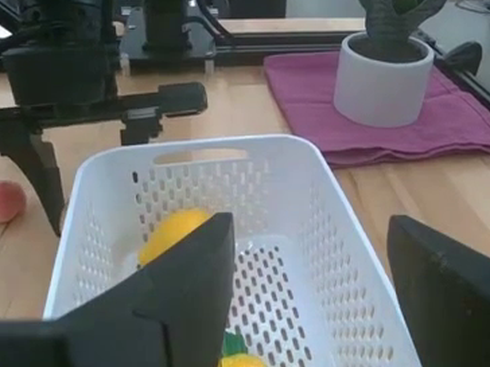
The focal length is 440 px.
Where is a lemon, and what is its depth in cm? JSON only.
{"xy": [181, 222], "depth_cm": 29.2}
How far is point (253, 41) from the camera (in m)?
0.623
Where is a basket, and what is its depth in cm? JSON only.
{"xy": [315, 313], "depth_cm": 28.3}
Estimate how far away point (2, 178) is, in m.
0.387
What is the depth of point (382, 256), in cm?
33.2
